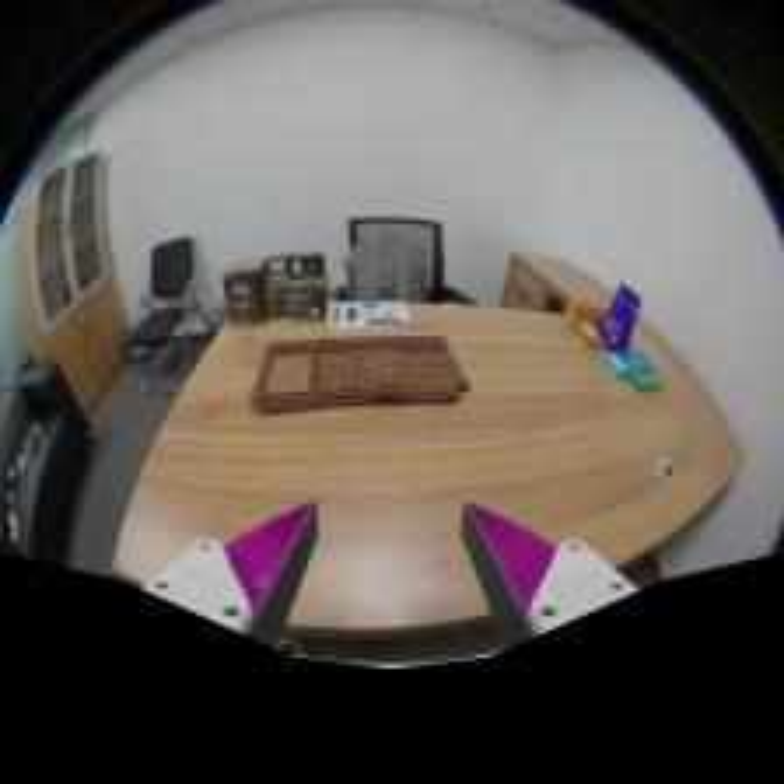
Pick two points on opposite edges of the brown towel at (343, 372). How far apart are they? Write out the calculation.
True span ≈ 37.4 cm
Opposite edges: (258, 378), (461, 365)
Span in pixels = sqrt((461 - 258)^2 + (378 - 365)^2) = 203 px
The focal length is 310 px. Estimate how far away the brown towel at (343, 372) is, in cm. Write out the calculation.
Depth = focal length * true span / span in pixels = 310 * 37.4 / 203 = 57.1 cm
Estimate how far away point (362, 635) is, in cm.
25.0
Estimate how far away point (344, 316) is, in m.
0.726
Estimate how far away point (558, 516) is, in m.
0.347
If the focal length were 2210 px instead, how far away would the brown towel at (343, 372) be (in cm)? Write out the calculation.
Depth = focal length * true span / span in pixels = 2210 * 37.4 / 203 = 407.2 cm
